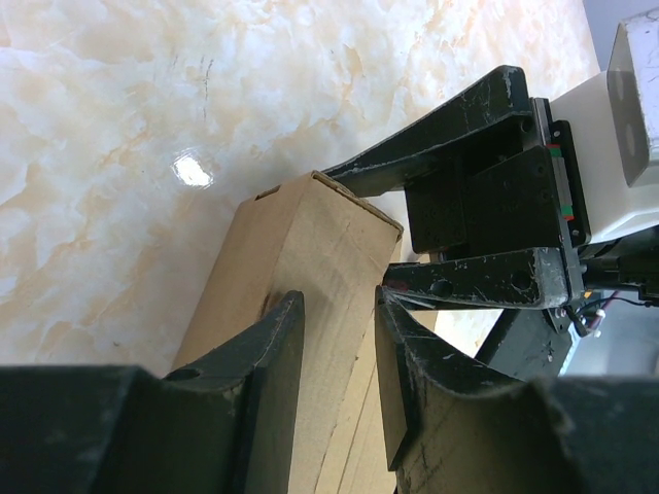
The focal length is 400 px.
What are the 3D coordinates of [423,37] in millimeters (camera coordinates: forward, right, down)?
(332, 74, -175)

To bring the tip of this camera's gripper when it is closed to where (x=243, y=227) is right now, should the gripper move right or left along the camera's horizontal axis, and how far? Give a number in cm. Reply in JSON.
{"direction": "left", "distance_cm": 4.7}

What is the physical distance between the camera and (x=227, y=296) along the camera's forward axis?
0.185m

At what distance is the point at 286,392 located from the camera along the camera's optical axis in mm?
97

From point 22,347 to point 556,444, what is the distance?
0.210m

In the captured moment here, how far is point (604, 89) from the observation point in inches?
5.65

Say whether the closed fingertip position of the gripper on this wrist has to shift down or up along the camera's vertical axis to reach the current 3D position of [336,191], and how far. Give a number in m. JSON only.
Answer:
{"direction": "up", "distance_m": 0.041}

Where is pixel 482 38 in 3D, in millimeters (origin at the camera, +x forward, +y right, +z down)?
(384, 142, -201)

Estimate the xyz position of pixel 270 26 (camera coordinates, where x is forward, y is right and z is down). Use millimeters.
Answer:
(245, -40, -136)

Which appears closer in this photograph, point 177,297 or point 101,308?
point 101,308

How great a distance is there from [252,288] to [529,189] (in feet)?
0.380

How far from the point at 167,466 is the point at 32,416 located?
1.4cm

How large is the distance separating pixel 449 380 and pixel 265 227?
0.404 ft

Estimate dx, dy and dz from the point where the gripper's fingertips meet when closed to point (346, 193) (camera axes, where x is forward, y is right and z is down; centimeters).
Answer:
(1.4, 0.4, -4.1)

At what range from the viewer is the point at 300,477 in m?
0.152

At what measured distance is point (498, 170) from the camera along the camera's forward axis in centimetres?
16.9

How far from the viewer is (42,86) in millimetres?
176

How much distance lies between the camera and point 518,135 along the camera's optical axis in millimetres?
168

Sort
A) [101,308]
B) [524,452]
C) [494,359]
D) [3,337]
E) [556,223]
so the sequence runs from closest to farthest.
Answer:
[524,452], [556,223], [3,337], [101,308], [494,359]

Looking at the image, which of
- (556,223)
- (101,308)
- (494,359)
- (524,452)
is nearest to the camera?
(524,452)

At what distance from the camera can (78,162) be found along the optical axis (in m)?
0.185

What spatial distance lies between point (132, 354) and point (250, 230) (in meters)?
0.087

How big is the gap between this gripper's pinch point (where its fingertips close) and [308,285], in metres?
0.014

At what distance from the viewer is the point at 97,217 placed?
18.9 centimetres

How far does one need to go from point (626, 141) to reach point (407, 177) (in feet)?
0.327

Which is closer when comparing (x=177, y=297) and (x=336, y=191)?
(x=336, y=191)
